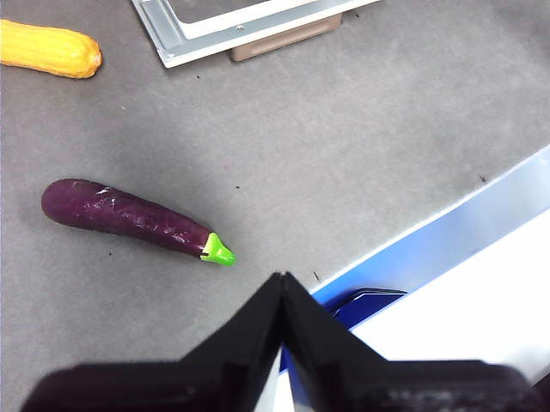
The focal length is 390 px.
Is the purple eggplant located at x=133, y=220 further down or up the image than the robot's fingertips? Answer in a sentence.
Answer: In the image, the purple eggplant located at x=133, y=220 appears further up.
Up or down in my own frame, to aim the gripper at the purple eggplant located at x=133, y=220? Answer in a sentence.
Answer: It's down.
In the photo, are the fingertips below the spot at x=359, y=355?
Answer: No.
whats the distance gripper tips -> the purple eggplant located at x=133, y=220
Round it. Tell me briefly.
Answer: Around 9 inches, I'd say.
